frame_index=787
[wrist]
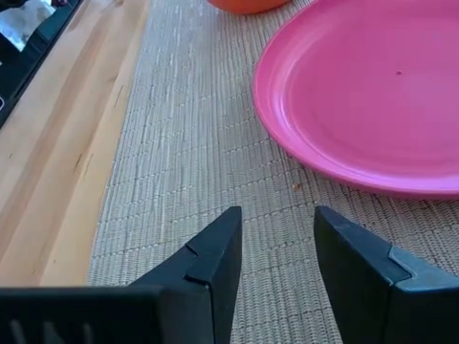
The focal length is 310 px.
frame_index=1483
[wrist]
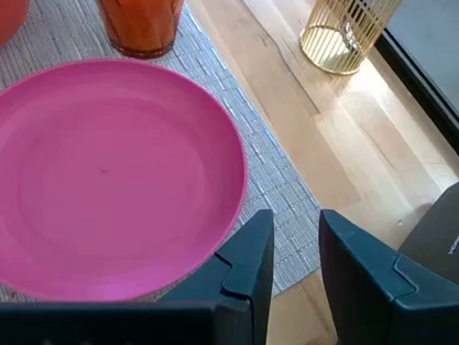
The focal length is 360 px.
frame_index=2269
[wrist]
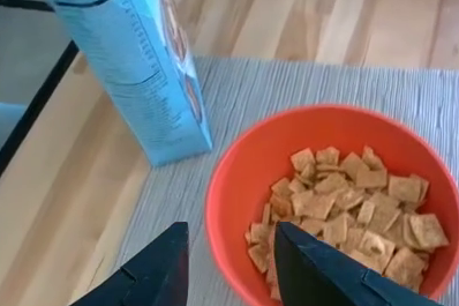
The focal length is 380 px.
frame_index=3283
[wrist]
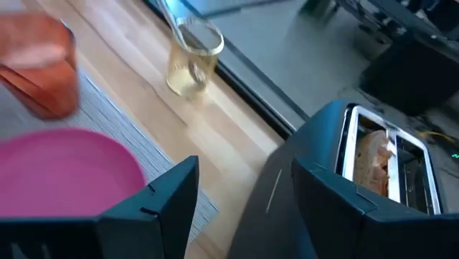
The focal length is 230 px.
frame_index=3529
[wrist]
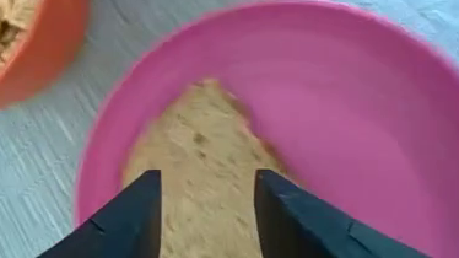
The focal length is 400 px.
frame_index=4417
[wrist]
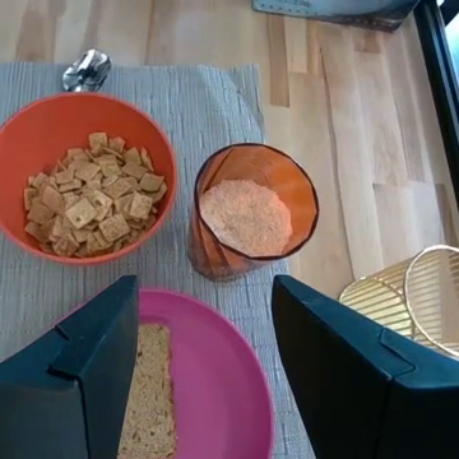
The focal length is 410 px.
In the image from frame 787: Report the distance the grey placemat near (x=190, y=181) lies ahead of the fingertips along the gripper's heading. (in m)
0.095 m
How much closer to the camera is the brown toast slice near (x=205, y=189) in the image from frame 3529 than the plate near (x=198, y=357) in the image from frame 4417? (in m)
0.154 m
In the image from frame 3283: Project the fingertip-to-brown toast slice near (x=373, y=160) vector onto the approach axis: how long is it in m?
0.089 m
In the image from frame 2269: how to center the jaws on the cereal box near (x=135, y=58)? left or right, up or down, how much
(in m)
left: 0.052 m; up: 0.046 m
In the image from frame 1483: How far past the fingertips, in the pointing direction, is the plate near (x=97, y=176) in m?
0.153 m
